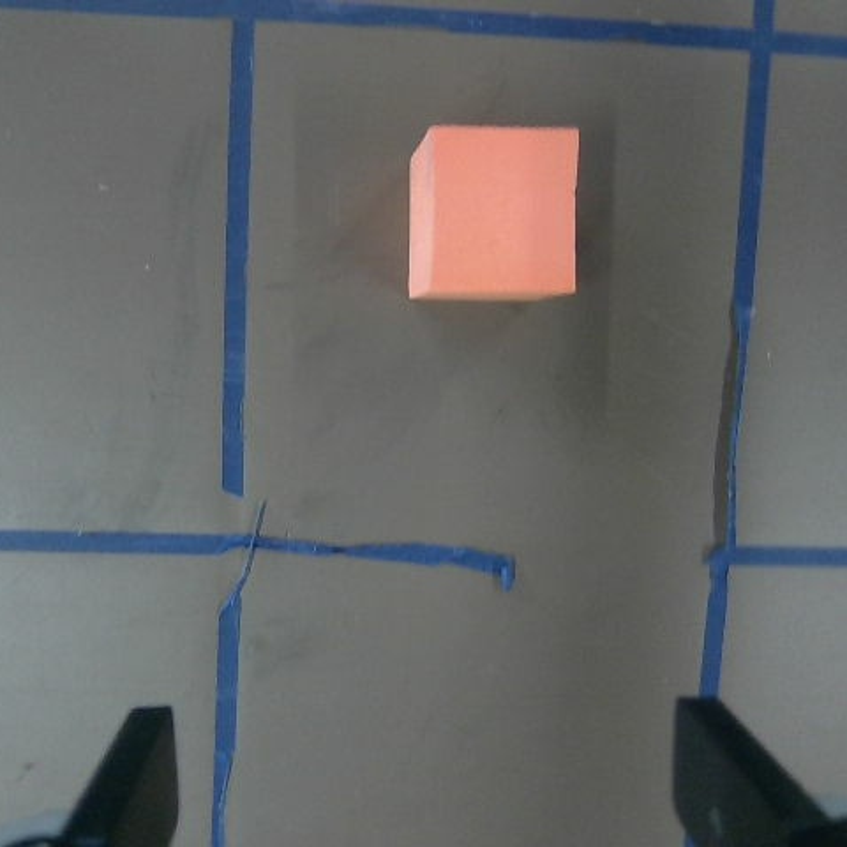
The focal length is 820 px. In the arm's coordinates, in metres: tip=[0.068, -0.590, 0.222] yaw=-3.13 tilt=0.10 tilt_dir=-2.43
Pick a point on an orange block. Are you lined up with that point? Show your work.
Orange block: at (489, 186)
Spot straight below the gripper: (353, 529)
Gap right in the image ~ 0.050 m
Gap up in the image ~ 0.142 m
Image right, in the arm's axes = (cos(yaw), sin(yaw)) = (cos(-3.13), sin(-3.13)) = (-1.000, -0.012)
Image up, in the arm's axes = (-sin(yaw), cos(yaw)) = (0.012, -1.000)
Move = gap right * image right + gap up * image up = 0.050 * (-1.000, -0.012) + 0.142 * (0.012, -1.000) = (-0.048, -0.143) m
New position = tip + move = (0.068, -0.590) + (-0.048, -0.143) = (0.020, -0.733) m
Length of the move = sqrt((-0.048)**2 + (-0.143)**2) = 0.151 m
Lined up (within 0.02 m)? 0.151 >= 0.02, so no
